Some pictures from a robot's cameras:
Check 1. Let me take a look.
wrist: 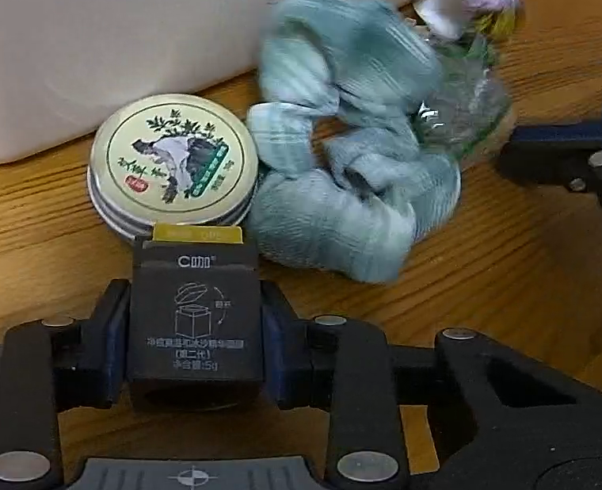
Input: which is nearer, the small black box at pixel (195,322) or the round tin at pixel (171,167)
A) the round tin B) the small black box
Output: B)
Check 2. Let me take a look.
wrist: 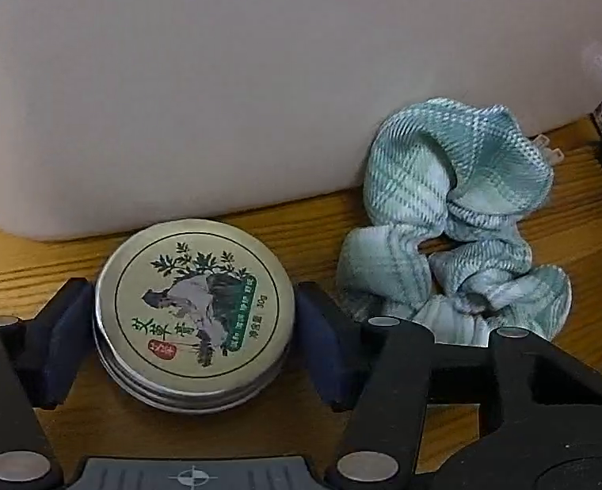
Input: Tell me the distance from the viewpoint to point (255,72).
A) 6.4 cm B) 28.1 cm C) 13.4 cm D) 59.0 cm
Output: C)
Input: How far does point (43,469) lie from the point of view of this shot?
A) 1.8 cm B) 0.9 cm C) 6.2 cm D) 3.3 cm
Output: C)
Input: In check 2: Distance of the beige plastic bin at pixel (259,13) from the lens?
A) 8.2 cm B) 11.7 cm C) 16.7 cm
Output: B)
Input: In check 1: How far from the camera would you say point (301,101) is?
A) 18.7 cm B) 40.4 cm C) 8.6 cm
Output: A)
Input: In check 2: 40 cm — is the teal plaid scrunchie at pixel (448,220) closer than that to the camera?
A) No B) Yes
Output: B)
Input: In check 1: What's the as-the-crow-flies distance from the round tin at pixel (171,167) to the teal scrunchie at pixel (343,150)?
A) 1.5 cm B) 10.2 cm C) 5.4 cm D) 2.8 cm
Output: C)
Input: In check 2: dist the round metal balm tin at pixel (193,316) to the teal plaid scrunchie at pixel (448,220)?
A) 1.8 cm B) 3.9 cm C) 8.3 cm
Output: C)
